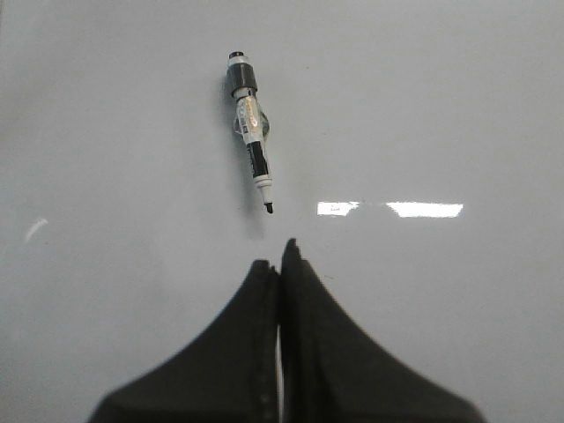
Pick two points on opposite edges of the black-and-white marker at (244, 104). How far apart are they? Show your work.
Physical size ≈ 12.3 cm
Endpoints: (230, 53), (270, 191)
Size in pixels = sqrt((270 - 230)^2 + (191 - 53)^2) = 144 px
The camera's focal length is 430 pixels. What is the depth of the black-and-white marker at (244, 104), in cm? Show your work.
Depth = focal length * physical size / size in pixels = 430 * 12.3 / 144 = 36.7 cm
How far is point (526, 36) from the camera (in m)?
0.384
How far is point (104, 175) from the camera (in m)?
0.378
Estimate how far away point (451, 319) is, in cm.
35.2
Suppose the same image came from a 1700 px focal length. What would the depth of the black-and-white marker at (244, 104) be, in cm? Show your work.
Depth = focal length * physical size / size in pixels = 1700 * 12.3 / 144 = 145.2 cm
